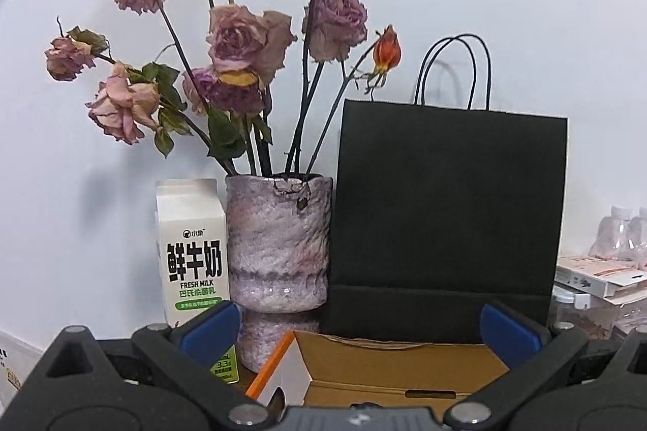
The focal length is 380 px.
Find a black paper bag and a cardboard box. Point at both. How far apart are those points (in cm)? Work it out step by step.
Black paper bag: pixel (448, 203), depth ≈ 39.1 cm
Cardboard box: pixel (315, 370), depth ≈ 40.5 cm
Difference in the image plane ≈ 23.8 cm
Depth difference = 40.5 − 39.1 = 1.4 cm
Distance = √(difference in the image plane² + depth difference²) = √(23.8² + 1.4²) = 23.8 cm
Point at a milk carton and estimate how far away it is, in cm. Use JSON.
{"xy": [191, 221], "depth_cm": 35.5}
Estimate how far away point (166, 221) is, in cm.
34.0
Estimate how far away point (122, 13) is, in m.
0.48
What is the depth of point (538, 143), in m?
0.37
